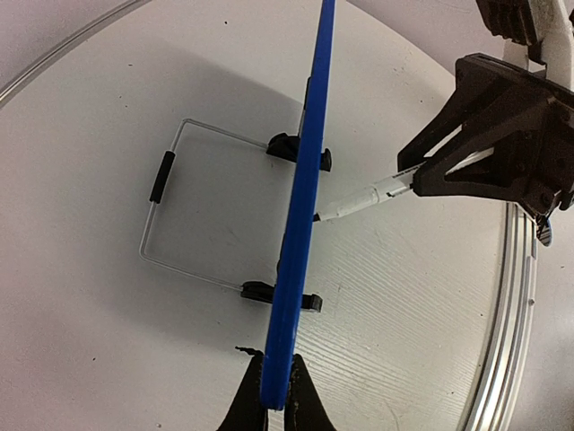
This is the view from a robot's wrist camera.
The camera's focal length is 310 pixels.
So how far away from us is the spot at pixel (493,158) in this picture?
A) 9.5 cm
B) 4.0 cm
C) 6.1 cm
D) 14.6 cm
D
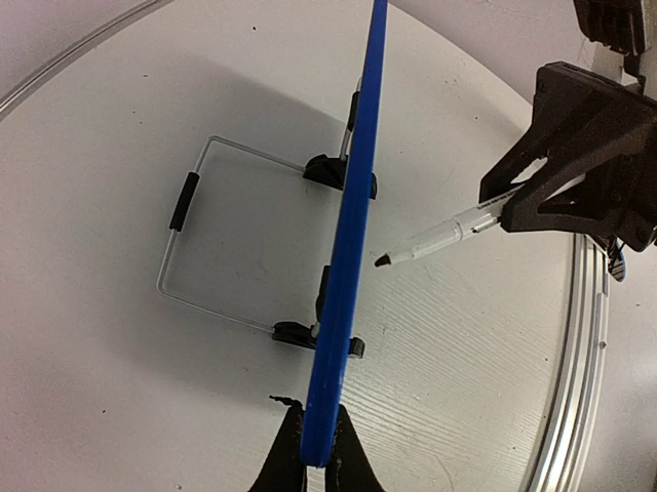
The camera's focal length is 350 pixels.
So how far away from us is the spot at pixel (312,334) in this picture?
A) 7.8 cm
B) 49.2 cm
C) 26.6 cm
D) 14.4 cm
C
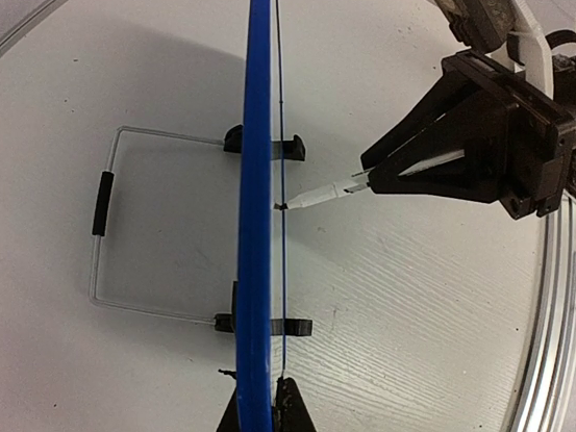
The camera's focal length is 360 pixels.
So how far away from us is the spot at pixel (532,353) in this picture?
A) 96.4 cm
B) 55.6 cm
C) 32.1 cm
C
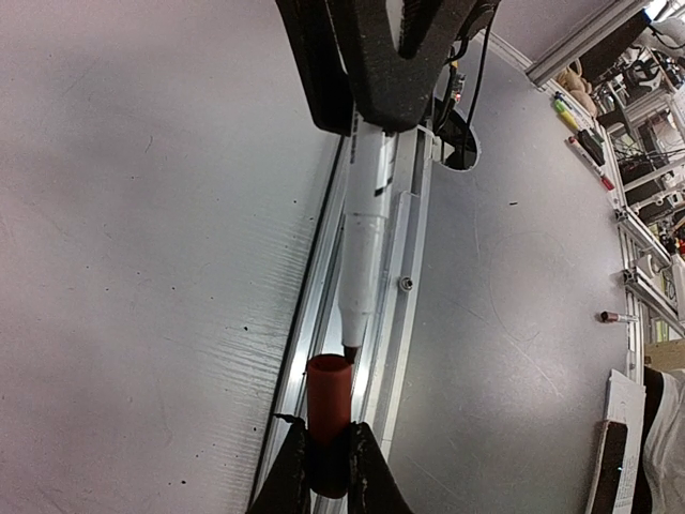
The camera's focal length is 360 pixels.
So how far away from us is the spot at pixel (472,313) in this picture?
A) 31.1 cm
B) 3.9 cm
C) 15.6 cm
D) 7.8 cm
A
